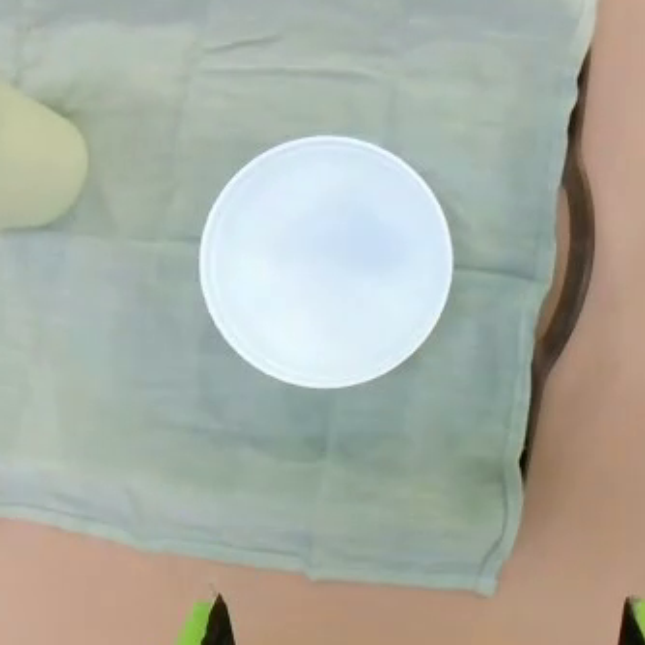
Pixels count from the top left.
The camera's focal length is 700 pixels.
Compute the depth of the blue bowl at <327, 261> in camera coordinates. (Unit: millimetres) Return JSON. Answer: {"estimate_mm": 306}
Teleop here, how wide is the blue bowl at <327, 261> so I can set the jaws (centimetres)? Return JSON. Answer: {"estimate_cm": 11.4}
